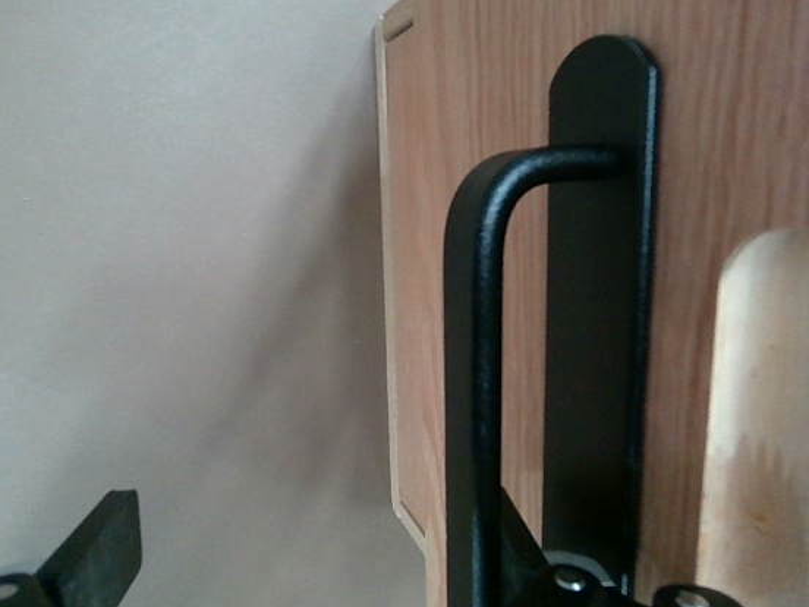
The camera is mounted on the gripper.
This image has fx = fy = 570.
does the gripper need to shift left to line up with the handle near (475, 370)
Nope.

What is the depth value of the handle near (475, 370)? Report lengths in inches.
~4.2in.

